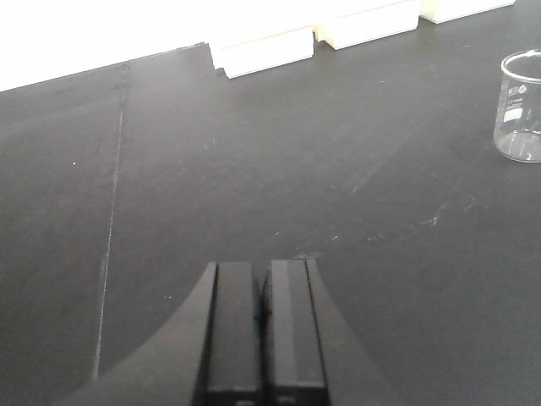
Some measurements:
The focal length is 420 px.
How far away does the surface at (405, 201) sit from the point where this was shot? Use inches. Estimated at 12.9 in.
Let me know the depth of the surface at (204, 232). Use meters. About 0.343 m from the camera.
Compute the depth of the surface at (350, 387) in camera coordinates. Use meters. Depth: 0.068 m.
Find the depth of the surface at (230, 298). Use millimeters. The surface at (230, 298) sits about 97 mm away.
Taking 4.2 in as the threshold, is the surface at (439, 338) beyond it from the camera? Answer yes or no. yes
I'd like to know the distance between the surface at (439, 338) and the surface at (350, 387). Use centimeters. 19.6 cm or so.
